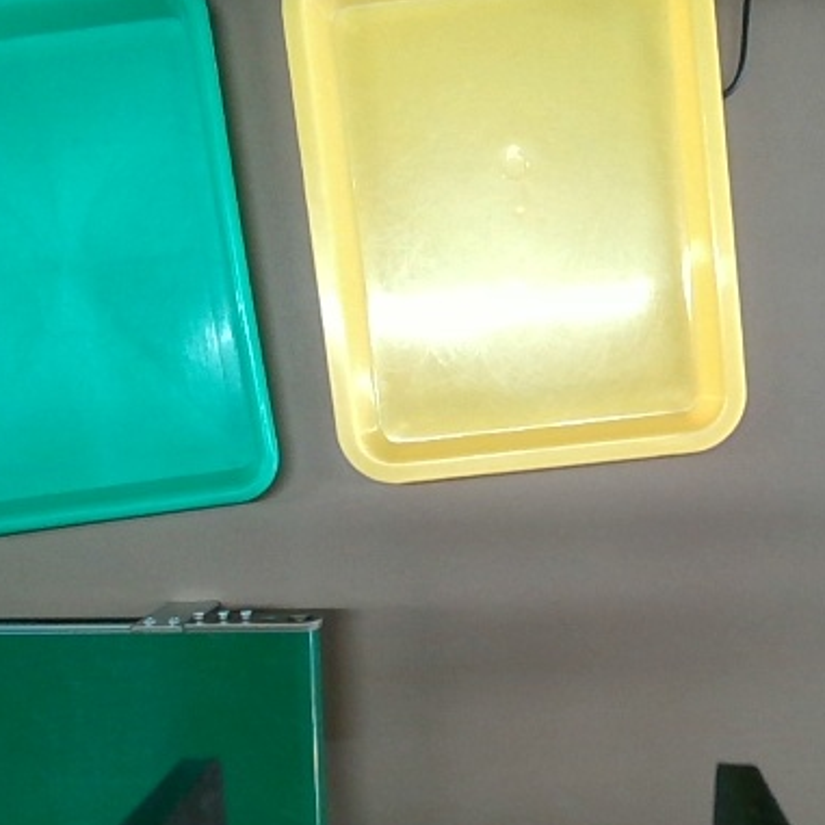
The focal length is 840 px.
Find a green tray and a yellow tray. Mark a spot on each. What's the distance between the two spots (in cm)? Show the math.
Green tray: at (37, 195), depth ≈ 54.6 cm
Yellow tray: at (509, 118), depth ≈ 54.1 cm
Gap across the image ≈ 31.4 cm
Depth gap = 54.6 - 54.1 = 0.5 cm
Total distance = sqrt(gap across the image^2 + depth gap^2) = sqrt(31.4^2 + 0.5^2) = 31.4 cm
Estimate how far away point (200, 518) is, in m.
0.569
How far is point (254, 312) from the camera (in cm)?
54.0
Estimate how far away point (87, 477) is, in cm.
56.6
